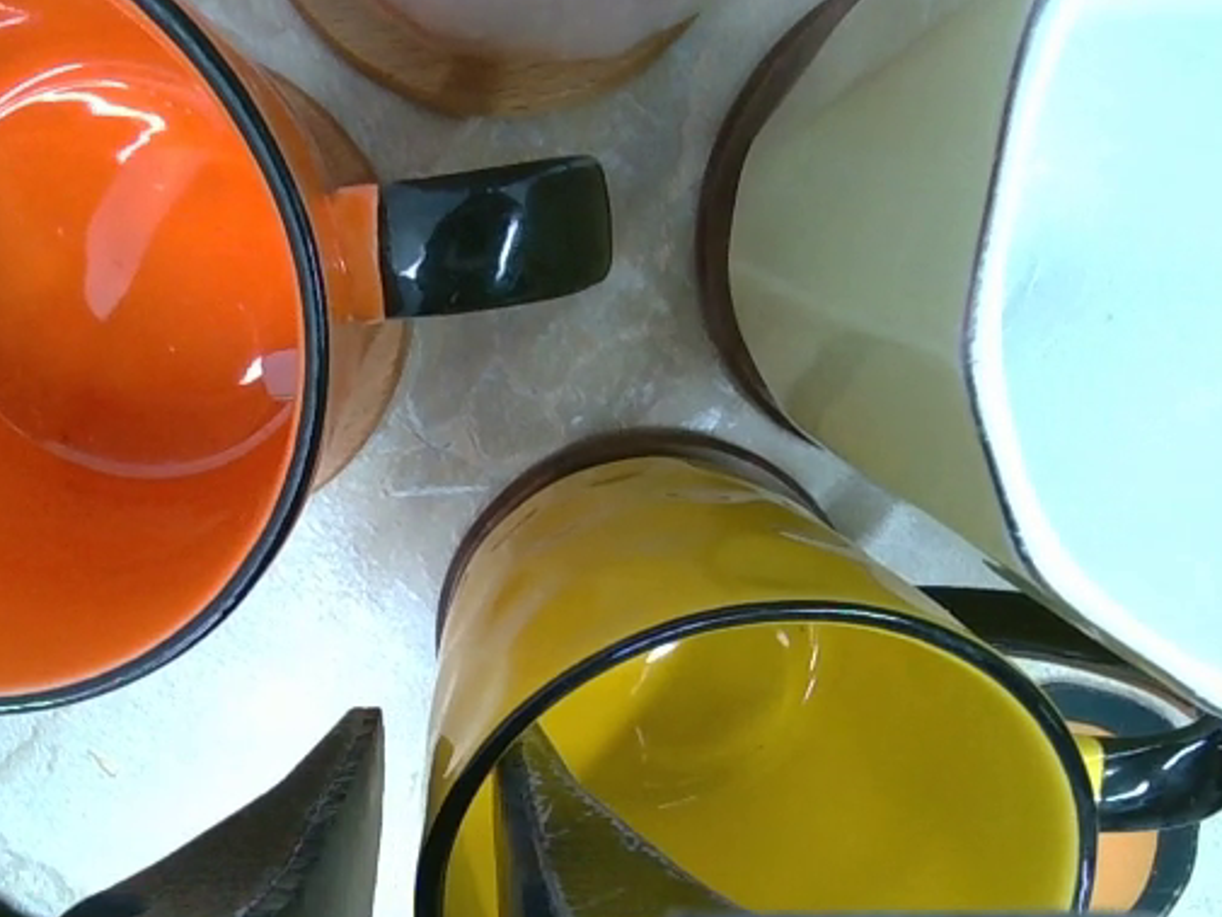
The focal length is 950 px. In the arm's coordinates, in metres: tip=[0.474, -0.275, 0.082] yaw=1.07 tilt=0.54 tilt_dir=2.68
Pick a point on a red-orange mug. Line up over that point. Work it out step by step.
Red-orange mug: at (52, 260)
Going straight down, the gripper lands at: (439, 727)
Gap right in the picture ≈ -0.073 m
Gap up in the picture ≈ 0.072 m
Picture right, in the arm's axes = (cos(yaw), sin(yaw)) = (cos(1.07), sin(1.07)) = (0.480, 0.877)
Picture up, in the arm's axes = (-sin(yaw), cos(yaw)) = (-0.877, 0.480)
Move = gap right × picture right + gap up × picture up = -0.073 × (0.480, 0.877) + 0.072 × (-0.877, 0.480) = (-0.098, -0.029) m
Target = tip + move = (0.474, -0.275) + (-0.098, -0.029) = (0.376, -0.304) m
Length of the move = √((-0.098)² + (-0.029)²) = 0.102 m
Lined up before moving (within 0.02 m)? 0.102 ≥ 0.02, so no
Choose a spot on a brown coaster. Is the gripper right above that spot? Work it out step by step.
Brown coaster: at (439, 71)
Going straight down, the gripper lands at: (439, 727)
Gap right in the picture ≈ -0.002 m
Gap up in the picture ≈ 0.104 m
Picture right, in the arm's axes = (cos(yaw), sin(yaw)) = (cos(1.07), sin(1.07)) = (0.480, 0.877)
Picture up, in the arm's axes = (-sin(yaw), cos(yaw)) = (-0.877, 0.480)
Move = gap right × picture right + gap up × picture up = -0.002 × (0.480, 0.877) + 0.104 × (-0.877, 0.480) = (-0.092, 0.048) m
Target = tip + move = (0.474, -0.275) + (-0.092, 0.048) = (0.382, -0.227) m
Length of the move = √((-0.092)² + 0.048²) = 0.104 m
Lined up (within 0.02 m)? 0.104 ≥ 0.02, so no
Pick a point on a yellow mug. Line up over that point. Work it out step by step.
Yellow mug: at (814, 741)
Going straight down, the gripper lands at: (439, 727)
Gap right in the picture ≈ 0.071 m
Gap up in the picture ≈ -0.018 m
Picture right, in the arm's axes = (cos(yaw), sin(yaw)) = (cos(1.07), sin(1.07)) = (0.480, 0.877)
Picture up, in the arm's axes = (-sin(yaw), cos(yaw)) = (-0.877, 0.480)
Move = gap right × picture right + gap up × picture up = 0.071 × (0.480, 0.877) + (-0.018) × (-0.877, 0.480) = (0.050, 0.054) m
Target = tip + move = (0.474, -0.275) + (0.050, 0.054) = (0.524, -0.221) m
Length of the move = √(0.050² + 0.054²) = 0.074 m
Lined up before moving (within 0.02 m)? 0.074 ≥ 0.02, so no
